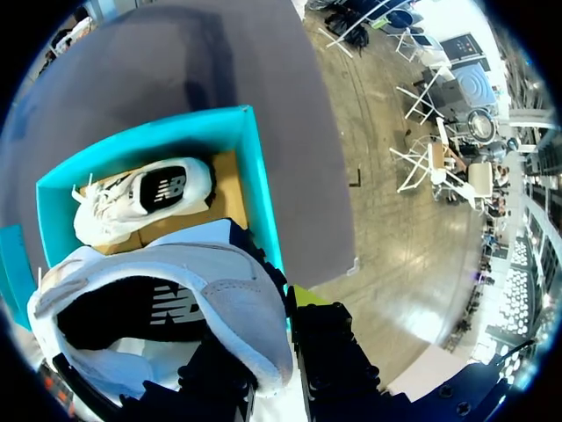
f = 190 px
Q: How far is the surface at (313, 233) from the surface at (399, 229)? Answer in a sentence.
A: As the crow flies, the surface at (313, 233) to the surface at (399, 229) is 171 centimeters.
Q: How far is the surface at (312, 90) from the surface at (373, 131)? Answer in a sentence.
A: As the crow flies, the surface at (312, 90) to the surface at (373, 131) is 139 centimeters.
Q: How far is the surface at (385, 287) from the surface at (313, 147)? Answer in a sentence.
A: As the crow flies, the surface at (385, 287) to the surface at (313, 147) is 190 centimeters.
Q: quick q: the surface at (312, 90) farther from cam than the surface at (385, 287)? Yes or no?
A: No
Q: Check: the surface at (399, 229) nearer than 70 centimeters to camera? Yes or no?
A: No
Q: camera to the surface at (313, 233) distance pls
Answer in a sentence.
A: From where the picture was taken, the surface at (313, 233) is about 39 centimeters away.
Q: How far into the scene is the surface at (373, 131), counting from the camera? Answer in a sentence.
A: The surface at (373, 131) is at a depth of 141 centimeters.
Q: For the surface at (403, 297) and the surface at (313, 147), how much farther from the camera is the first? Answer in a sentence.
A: Depth-wise, the surface at (403, 297) exceeds the surface at (313, 147) by 146 centimeters.
